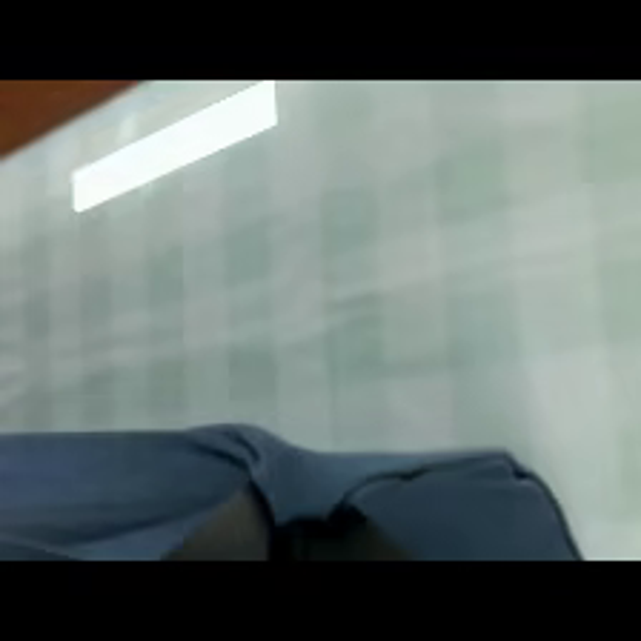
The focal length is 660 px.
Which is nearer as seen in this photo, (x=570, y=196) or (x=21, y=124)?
(x=570, y=196)

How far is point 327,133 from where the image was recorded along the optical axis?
0.42 metres

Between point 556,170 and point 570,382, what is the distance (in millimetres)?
110

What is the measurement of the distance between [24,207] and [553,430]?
497mm

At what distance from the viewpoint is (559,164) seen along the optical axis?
0.34 meters

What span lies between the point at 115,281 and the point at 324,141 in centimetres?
20.8

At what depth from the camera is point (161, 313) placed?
49.5 centimetres

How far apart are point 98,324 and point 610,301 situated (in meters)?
0.38

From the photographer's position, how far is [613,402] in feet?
1.04

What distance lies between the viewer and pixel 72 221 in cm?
56.4

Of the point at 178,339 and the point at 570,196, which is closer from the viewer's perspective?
the point at 570,196

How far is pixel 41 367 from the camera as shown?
57.5 centimetres

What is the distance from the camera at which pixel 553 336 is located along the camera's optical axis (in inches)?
13.13

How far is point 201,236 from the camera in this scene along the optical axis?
47.7cm

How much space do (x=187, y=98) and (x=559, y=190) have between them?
0.938ft

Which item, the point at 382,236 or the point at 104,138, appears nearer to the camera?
the point at 382,236

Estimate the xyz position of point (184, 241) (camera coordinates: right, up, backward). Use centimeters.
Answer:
(-7.0, 8.5, -48.6)

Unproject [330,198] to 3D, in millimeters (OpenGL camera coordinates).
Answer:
(33, 100, -416)

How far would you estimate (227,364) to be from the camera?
1.492 feet

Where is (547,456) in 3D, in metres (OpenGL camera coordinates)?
(0.136, -0.051, -0.331)

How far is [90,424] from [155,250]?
15.2cm
